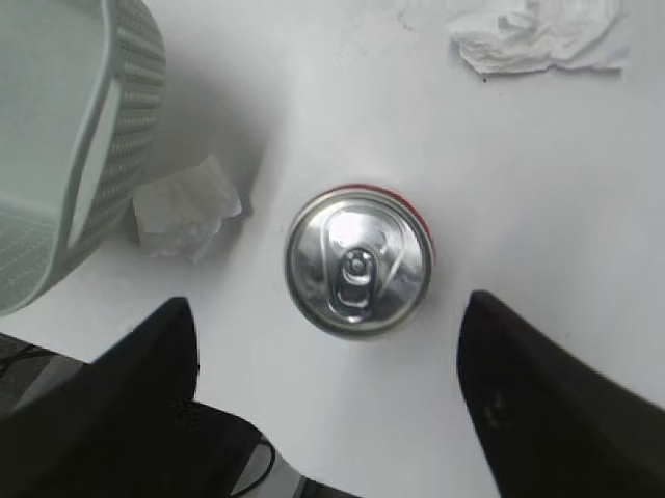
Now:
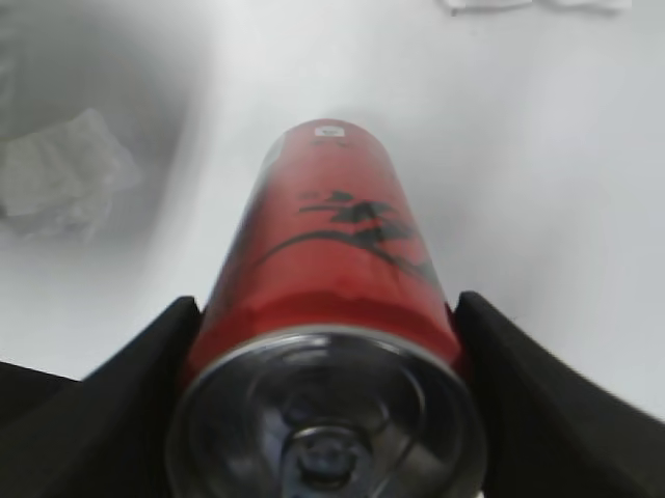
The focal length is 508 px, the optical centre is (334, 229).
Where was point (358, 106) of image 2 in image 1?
[412, 152]
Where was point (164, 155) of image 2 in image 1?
[260, 193]
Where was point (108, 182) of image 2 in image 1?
[219, 209]
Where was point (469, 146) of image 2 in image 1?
[506, 183]
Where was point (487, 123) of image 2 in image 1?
[520, 164]
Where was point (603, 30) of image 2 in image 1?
[610, 87]
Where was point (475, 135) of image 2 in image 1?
[510, 173]
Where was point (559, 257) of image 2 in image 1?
[598, 283]
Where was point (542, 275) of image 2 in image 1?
[585, 300]
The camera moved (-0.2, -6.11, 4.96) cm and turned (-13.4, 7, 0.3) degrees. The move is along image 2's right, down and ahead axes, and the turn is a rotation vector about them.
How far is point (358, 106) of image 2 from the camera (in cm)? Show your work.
In image 1: (412, 152)
Lens distortion: small
Without the rotation = (412, 152) rotated by (13.4, -7, -0.3) degrees = (351, 25)
Parallax in y = 25 − 106 = -81 px
Pixels from centre = 25 − 229 = -204 px
Depth = (focal length × move down − pixels from centre × move ahead) ÷ parallax = (508 × (-6.11) − (-204) × 4.96) ÷ (-81) = (-3103.88 − (-1011.84)) ÷ (-81) = -2092.04 ÷ (-81) = 25.8 cm
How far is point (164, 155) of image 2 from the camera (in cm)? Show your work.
In image 1: (260, 193)
Lens distortion: small
Without the rotation = (260, 193) rotated by (13.4, -7, -0.3) degrees = (189, 67)
Parallax in y = 67 − 155 = -88 px
Pixels from centre = 67 − 229 = -162 px
Depth = (focal length × move down − pixels from centre × move ahead) ÷ parallax = (508 × (-6.11) − (-162) × 4.96) ÷ (-88) = (-3103.88 − (-803.52)) ÷ (-88) = -2300.36 ÷ (-88) = 26.1 cm
